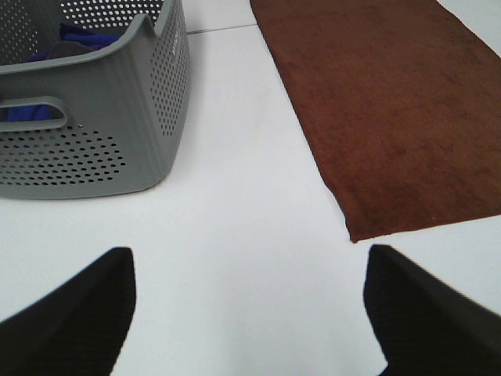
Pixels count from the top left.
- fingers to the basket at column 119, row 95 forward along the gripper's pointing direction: 25.7 cm
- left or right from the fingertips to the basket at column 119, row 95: left
